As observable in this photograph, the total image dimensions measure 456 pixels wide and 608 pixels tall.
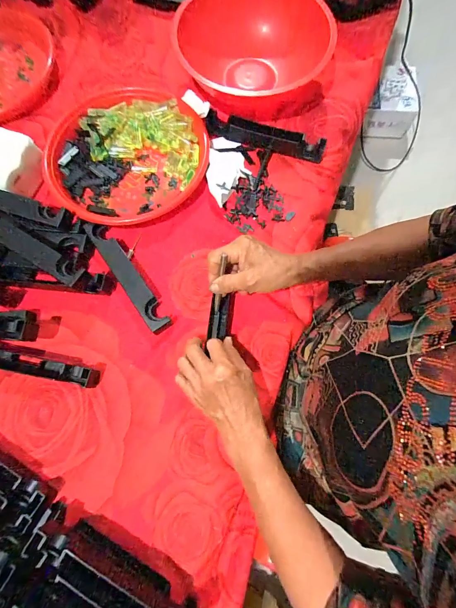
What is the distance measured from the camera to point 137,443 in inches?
14.37

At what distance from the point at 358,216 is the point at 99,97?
104.0 centimetres

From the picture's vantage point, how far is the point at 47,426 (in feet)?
1.213

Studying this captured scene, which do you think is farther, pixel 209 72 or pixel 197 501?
pixel 209 72

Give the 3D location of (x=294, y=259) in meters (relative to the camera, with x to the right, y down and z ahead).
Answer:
(0.078, -0.052, 0.343)

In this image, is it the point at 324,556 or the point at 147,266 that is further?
the point at 147,266

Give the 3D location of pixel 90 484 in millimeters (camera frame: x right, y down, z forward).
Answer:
(-163, 215, 345)

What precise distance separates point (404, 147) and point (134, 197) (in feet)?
3.697

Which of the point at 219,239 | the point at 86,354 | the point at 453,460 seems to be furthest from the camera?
the point at 219,239

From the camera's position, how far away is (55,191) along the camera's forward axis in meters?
0.437

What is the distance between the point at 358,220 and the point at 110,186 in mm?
1070

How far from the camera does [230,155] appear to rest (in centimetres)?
47.5

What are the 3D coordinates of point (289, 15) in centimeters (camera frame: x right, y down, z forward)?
(10.5, -48.9, 49.3)

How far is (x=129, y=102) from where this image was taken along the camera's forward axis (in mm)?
493

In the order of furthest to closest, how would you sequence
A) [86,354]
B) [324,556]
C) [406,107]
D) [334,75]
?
[406,107], [334,75], [86,354], [324,556]

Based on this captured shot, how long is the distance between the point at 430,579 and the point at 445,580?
1.2cm

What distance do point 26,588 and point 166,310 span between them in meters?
0.318

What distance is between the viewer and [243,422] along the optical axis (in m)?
0.315

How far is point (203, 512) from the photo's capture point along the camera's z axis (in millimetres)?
347

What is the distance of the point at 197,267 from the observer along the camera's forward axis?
42.8cm

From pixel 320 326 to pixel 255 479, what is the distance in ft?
0.689

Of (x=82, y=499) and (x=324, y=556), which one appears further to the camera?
(x=82, y=499)

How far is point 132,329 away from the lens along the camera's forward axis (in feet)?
1.331
